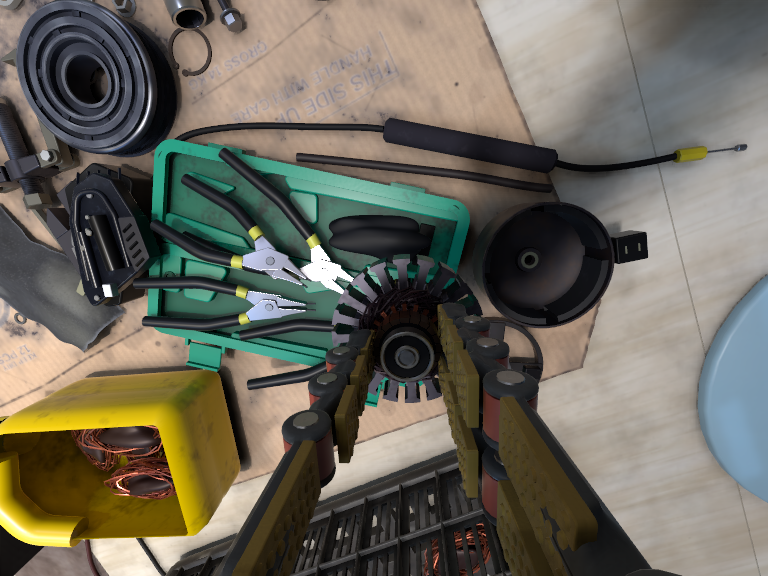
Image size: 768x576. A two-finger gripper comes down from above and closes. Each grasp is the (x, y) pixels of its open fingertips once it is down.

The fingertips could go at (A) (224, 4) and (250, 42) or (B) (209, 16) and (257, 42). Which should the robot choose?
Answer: A

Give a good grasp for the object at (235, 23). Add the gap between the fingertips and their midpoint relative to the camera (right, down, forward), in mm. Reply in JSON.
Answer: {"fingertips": [[226, 5], [245, 43]], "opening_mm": 33, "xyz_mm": [-132, -235, 308]}

